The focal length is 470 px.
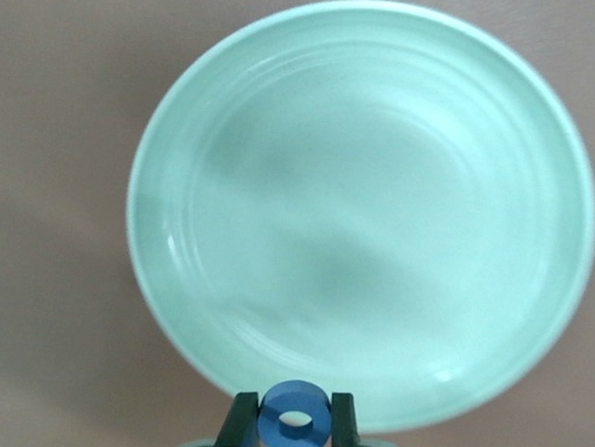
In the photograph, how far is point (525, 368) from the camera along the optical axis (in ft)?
0.688

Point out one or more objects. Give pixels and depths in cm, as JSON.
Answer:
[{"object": "green plate", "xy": [357, 188], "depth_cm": 21.4}]

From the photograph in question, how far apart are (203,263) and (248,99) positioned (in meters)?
0.082

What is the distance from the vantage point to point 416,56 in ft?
0.605

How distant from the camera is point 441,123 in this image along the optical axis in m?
0.198

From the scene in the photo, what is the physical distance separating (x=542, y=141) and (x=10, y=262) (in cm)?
26.5

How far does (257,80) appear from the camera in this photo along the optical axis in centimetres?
19.5

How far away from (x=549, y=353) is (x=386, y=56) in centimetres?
17.2

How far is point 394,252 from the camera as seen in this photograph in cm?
22.3

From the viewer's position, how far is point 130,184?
20.2 cm

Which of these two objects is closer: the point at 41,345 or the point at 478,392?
the point at 478,392

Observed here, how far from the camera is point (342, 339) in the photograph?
0.241 metres

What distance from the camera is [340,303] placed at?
235mm

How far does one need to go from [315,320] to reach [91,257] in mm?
121

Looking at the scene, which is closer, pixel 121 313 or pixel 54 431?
pixel 121 313

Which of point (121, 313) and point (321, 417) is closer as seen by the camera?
point (321, 417)

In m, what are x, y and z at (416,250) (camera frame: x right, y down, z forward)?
(0.057, 0.013, 0.221)

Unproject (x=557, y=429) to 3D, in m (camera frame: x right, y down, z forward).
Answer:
(0.147, 0.116, 0.252)
